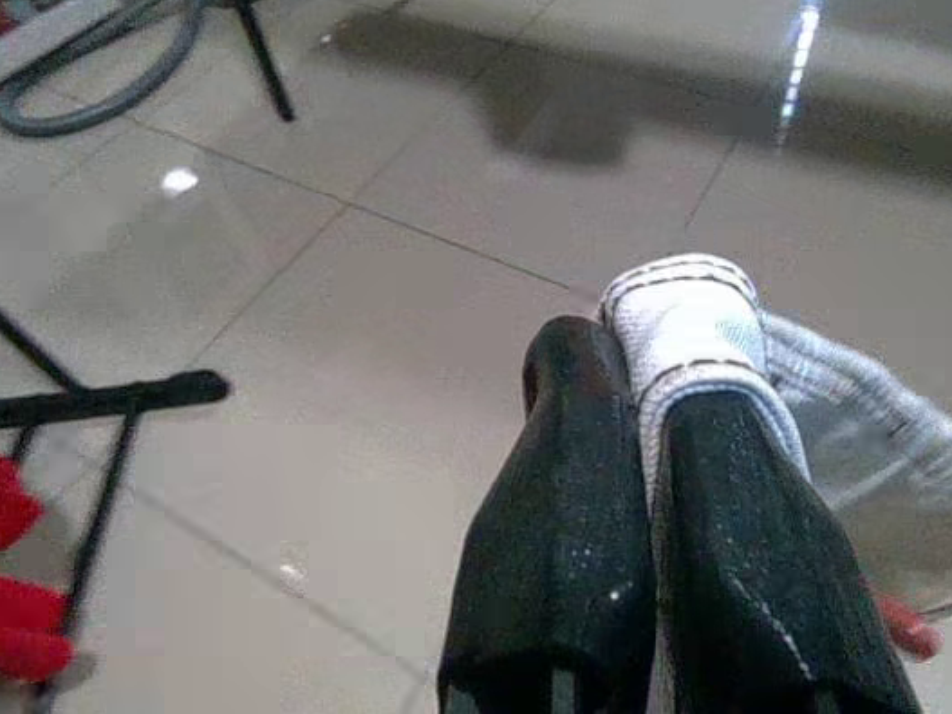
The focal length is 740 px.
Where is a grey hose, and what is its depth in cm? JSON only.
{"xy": [4, 100], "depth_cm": 133.9}
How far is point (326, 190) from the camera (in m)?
1.172
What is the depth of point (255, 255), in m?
1.099
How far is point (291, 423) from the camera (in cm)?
92.9
